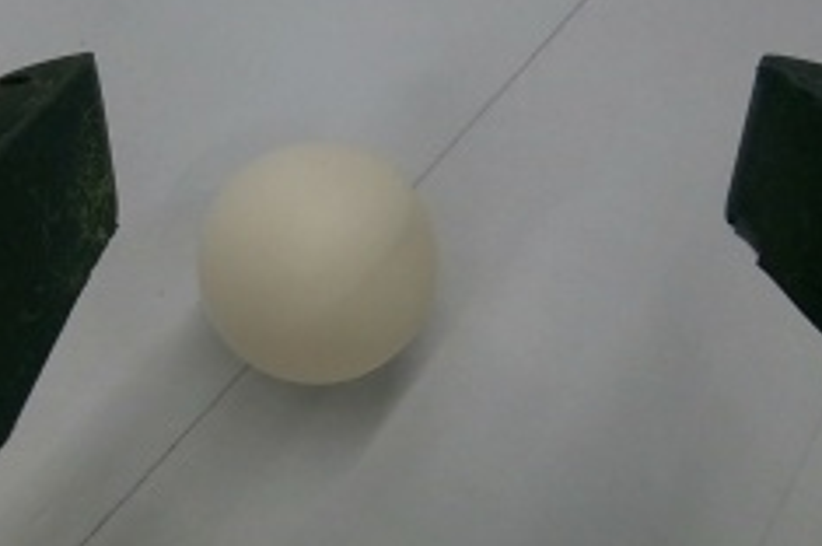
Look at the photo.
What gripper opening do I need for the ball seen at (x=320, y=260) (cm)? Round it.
Roughly 4 cm.
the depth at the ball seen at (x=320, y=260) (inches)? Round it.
Roughly 4 in.
